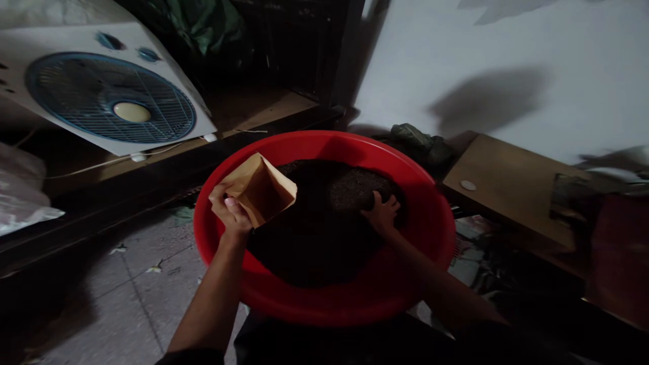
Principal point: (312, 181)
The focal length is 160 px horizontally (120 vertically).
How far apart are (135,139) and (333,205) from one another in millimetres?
653

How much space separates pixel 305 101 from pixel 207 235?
31.63 inches

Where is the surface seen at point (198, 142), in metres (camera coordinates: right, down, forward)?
(-0.410, -0.184, 0.573)

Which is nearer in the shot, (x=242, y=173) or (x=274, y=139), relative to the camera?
(x=242, y=173)

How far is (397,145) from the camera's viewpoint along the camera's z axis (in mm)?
917

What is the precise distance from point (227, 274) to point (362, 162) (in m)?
0.570

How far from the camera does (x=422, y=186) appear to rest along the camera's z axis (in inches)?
18.00

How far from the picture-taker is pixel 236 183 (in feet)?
0.874

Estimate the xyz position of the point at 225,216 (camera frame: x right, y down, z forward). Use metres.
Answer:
(-0.138, 0.074, 0.254)

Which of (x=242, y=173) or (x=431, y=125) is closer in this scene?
(x=242, y=173)

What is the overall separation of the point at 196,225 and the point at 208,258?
91 mm

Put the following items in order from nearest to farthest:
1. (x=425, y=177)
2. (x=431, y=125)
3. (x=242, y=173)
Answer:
(x=242, y=173)
(x=425, y=177)
(x=431, y=125)

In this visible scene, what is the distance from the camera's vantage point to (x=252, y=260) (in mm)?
408

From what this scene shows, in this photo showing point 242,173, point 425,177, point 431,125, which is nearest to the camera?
point 242,173

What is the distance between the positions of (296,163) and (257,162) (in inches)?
11.92

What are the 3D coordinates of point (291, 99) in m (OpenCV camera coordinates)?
(-0.102, -0.516, 0.762)

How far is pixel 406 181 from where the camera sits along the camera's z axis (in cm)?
49.9

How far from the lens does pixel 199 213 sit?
0.341 m

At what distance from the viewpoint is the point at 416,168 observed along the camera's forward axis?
479mm

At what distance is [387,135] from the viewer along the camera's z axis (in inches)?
37.57

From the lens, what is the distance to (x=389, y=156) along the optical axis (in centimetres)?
53.0

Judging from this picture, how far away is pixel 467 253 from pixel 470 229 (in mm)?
207
